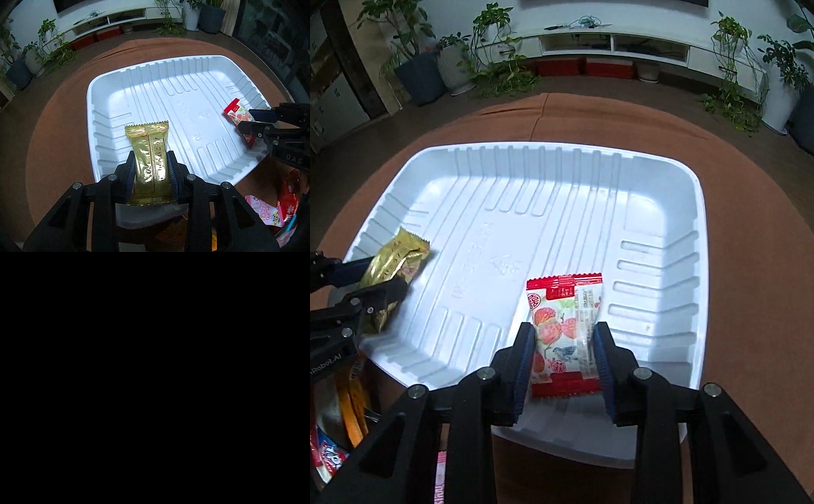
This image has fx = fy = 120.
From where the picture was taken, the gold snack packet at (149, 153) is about 11.4 cm away.
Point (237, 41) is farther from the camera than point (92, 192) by 148.7 cm.
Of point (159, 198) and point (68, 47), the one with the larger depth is point (68, 47).
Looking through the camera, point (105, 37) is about 145.5 cm away.
